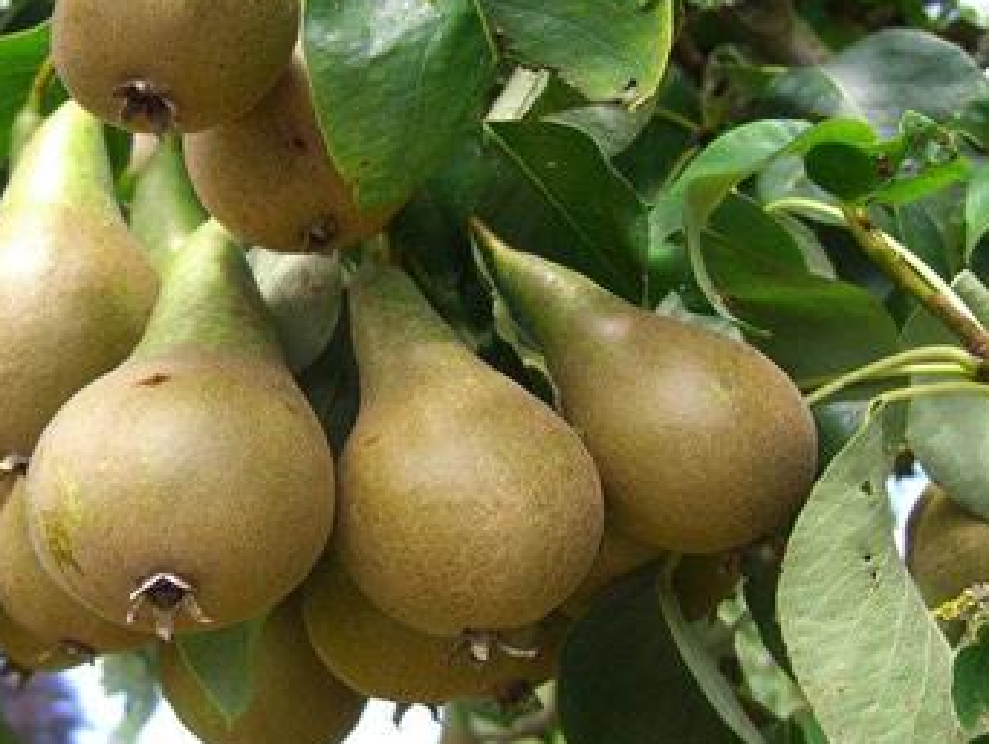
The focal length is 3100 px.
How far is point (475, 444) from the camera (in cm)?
64.1
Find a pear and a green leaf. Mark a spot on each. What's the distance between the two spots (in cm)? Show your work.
Pear: pixel (186, 464), depth ~ 62.7 cm
Green leaf: pixel (871, 647), depth ~ 64.9 cm
Difference in the image plane ~ 14.7 cm
Depth difference = 64.9 - 62.7 = 2.2 cm
Distance = sqrt(difference in the image plane**2 + depth difference**2) = sqrt(14.7**2 + 2.2**2) = 14.9 cm
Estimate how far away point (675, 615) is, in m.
0.707
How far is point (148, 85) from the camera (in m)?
0.635
